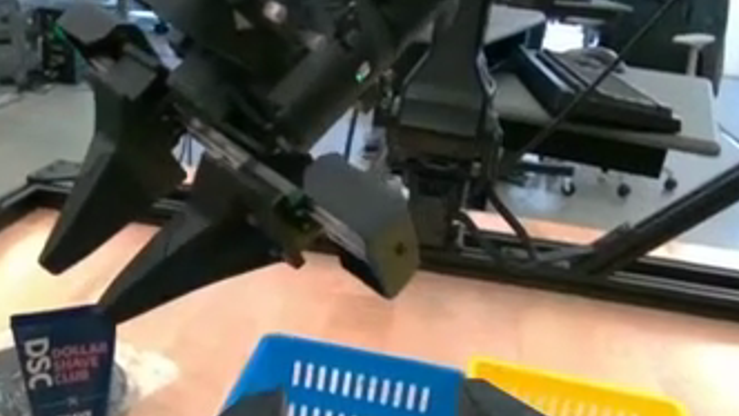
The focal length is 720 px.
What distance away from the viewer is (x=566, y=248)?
2.088 ft

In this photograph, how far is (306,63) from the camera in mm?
258

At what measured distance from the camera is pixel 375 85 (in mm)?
299

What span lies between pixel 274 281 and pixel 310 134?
32.2 cm

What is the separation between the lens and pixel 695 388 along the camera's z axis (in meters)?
0.507

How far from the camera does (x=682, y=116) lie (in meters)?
0.983

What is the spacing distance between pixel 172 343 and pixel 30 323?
18.3 centimetres

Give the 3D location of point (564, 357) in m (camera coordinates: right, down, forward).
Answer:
(0.138, 0.107, 0.523)

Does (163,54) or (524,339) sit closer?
(163,54)

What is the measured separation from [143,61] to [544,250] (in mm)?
457

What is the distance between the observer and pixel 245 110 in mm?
258

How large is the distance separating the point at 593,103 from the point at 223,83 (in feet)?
2.457

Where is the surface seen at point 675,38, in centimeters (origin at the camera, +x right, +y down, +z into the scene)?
(132.8, -73.1, 337.4)

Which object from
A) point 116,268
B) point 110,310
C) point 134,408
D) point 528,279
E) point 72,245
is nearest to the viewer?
point 110,310

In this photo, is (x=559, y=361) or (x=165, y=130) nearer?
(x=165, y=130)

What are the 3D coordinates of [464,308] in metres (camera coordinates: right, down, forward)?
(0.074, 0.080, 0.575)

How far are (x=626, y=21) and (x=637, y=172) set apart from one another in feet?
8.872

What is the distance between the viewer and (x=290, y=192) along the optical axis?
24.6cm

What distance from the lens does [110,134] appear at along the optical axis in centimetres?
27.6

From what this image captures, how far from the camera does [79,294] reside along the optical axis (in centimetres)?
51.0

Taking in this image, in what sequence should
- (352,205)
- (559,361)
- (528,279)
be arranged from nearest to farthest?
(352,205)
(559,361)
(528,279)

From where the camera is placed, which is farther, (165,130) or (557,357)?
(557,357)
